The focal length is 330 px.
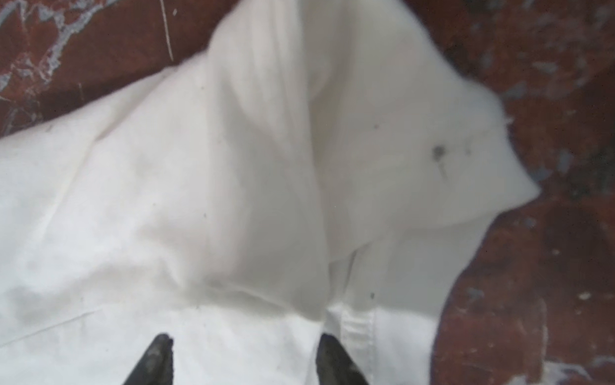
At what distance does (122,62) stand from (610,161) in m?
0.14

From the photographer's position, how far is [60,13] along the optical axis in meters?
0.09

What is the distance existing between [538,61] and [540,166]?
0.03m

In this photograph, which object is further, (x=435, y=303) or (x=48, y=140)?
(x=435, y=303)

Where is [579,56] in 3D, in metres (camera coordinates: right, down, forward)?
(0.064, -0.032, 0.093)

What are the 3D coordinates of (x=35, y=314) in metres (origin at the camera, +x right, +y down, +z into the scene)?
(-0.098, 0.042, 0.109)

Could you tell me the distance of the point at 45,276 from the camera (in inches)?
4.18

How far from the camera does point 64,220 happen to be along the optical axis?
96mm

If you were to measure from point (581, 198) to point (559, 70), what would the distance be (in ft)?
0.11

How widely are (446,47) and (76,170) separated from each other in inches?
4.34

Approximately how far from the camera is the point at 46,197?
95mm

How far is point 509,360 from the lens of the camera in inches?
4.85

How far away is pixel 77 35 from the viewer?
0.303 ft

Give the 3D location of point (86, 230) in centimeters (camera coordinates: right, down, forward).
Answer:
(-7.0, 1.2, 9.7)

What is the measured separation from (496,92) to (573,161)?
26 mm

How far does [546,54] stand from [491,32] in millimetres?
14

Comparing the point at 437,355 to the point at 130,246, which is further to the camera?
the point at 437,355

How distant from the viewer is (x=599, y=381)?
124 millimetres

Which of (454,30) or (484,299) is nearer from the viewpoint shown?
(454,30)

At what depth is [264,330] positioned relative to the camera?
0.356 feet

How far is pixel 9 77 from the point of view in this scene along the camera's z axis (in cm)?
9.7
